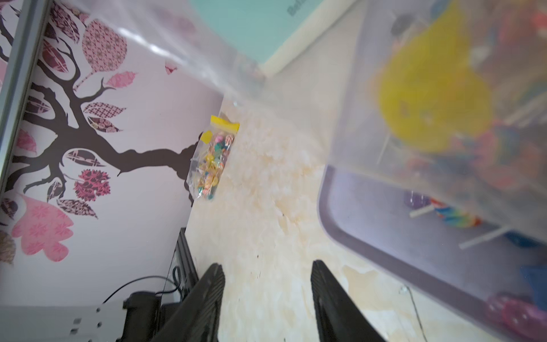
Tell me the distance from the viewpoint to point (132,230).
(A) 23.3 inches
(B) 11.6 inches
A
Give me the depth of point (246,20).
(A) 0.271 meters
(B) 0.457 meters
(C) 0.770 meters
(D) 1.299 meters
A
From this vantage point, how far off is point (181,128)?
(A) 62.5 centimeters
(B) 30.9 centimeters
A
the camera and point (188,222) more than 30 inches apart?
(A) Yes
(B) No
B
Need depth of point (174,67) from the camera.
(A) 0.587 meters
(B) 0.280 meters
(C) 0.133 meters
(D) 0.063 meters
A
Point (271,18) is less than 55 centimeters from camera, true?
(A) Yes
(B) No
A
